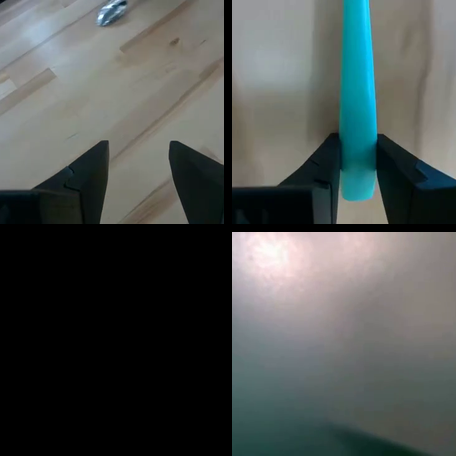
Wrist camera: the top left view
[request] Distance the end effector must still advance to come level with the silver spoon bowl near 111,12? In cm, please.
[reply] 24.8 cm.
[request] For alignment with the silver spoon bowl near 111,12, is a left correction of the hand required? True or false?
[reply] True.
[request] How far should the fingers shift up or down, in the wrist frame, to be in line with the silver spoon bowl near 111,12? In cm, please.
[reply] Up: 9.6 cm.
